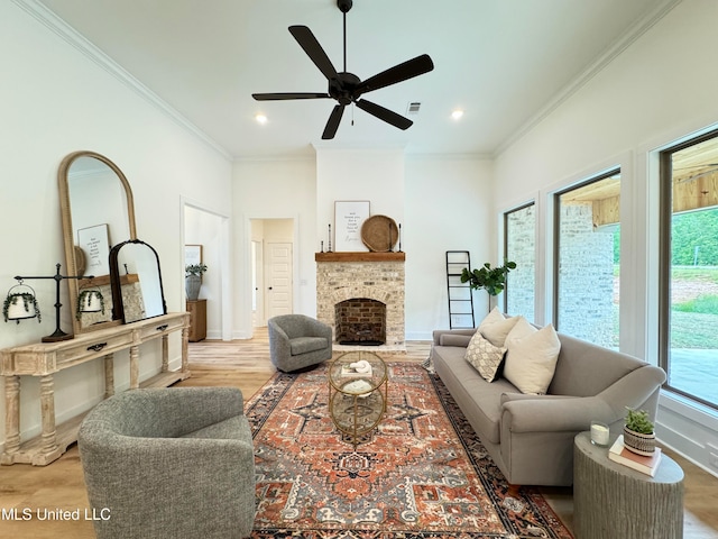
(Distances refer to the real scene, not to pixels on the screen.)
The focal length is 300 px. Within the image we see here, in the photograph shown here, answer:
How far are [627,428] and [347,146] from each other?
4609mm

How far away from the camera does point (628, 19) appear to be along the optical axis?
2.34 metres

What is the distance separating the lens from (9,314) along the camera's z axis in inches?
78.3

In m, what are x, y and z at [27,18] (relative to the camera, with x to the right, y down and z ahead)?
(-2.47, -1.87, 2.22)

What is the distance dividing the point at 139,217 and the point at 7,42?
5.33 feet

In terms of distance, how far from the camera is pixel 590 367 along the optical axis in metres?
1.98

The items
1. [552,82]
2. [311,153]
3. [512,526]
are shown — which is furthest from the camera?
[311,153]

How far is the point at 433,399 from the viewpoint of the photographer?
3.00m

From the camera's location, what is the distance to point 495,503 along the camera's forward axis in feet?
5.58

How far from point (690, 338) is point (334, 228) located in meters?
4.14

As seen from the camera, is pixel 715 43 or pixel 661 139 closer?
pixel 715 43

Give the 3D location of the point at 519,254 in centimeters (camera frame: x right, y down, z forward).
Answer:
(253, -24, 468)

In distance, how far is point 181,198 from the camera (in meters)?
4.05

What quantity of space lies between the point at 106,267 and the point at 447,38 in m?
3.72

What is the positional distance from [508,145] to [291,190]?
3706 millimetres

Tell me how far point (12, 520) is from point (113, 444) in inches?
44.4

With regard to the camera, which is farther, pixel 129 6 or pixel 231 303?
pixel 231 303

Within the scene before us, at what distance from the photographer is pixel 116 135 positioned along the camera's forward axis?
3.03 meters

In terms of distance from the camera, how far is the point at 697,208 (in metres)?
2.21

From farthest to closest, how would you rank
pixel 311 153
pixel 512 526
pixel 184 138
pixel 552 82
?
1. pixel 311 153
2. pixel 184 138
3. pixel 552 82
4. pixel 512 526

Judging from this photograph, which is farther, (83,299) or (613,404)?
(83,299)

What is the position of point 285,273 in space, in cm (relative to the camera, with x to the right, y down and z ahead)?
(-168, 9, 682)

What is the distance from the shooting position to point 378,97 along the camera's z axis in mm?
3408
